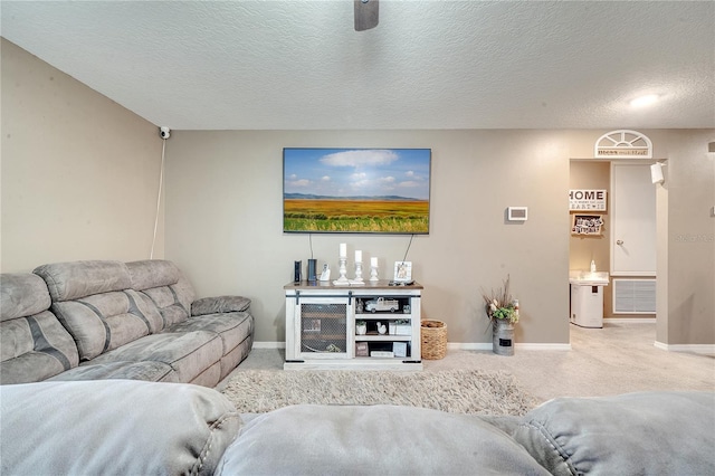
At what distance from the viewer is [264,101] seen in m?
2.80

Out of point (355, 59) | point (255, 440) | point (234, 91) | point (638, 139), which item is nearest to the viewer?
point (255, 440)

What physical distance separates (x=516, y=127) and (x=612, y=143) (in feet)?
3.79

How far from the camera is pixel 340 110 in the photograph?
9.79 ft

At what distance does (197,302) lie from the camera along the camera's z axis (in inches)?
124

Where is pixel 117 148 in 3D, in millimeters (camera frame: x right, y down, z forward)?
(-2390, -897, 2900)

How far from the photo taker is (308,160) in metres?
3.49

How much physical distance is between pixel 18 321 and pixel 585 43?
13.0 ft

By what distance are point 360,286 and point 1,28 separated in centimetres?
312

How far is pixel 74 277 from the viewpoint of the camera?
204cm

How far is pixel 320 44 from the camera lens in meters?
1.98

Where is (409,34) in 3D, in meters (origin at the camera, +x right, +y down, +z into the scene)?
(0.34, -1.32, 1.88)

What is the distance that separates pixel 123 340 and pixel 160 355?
0.47 metres

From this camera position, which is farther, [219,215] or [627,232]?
[627,232]

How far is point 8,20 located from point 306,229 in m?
2.61

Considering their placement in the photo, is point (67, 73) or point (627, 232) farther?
point (627, 232)

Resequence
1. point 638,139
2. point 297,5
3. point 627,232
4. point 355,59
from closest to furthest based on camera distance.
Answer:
point 297,5 → point 355,59 → point 638,139 → point 627,232

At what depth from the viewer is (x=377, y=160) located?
3.49 meters

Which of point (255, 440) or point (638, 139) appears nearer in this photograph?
point (255, 440)

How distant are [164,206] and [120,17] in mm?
2230

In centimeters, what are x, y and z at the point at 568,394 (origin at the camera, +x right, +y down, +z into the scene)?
(176, 131, 243)

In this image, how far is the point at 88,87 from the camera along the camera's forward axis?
2562mm

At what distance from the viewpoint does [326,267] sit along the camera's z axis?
3.33 metres
